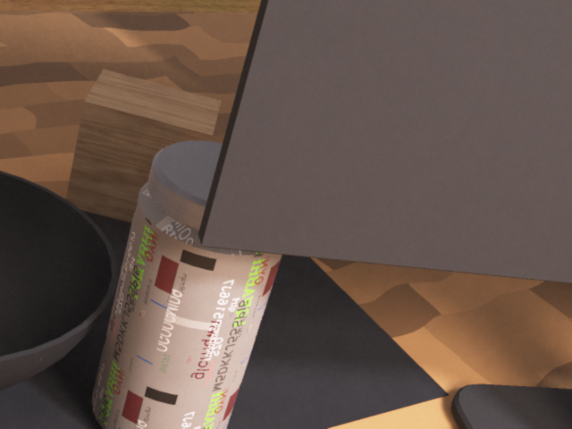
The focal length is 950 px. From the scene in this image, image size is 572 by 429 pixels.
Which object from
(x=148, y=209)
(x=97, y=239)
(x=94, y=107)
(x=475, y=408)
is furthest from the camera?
(x=94, y=107)

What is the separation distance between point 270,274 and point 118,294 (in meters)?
0.072

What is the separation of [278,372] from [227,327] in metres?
0.131

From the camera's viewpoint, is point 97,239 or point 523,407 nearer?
point 97,239

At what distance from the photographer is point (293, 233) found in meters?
0.371

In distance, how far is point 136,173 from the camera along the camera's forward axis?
62.2cm

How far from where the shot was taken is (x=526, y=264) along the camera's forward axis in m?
0.410

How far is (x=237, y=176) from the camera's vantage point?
0.351 metres

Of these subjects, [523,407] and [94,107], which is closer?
[523,407]

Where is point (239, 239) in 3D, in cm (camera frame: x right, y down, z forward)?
(-1.8, 0.9, 36.6)

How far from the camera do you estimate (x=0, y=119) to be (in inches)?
28.30

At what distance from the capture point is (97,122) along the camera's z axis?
60.6 centimetres

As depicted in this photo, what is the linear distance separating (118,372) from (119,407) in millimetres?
18

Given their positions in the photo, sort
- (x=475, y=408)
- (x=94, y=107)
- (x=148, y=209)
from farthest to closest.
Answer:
(x=94, y=107)
(x=475, y=408)
(x=148, y=209)

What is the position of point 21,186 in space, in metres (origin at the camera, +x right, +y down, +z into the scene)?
(-0.149, -0.016, 0.536)

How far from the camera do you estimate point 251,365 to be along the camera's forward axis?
0.541 m

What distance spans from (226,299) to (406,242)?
82 mm

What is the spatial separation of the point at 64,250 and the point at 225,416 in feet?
0.450

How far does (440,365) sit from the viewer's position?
59.4 centimetres

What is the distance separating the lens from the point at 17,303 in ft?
1.697

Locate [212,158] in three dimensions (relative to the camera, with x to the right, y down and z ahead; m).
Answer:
(-0.033, -0.025, 0.426)

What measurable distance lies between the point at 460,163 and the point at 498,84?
0.034m
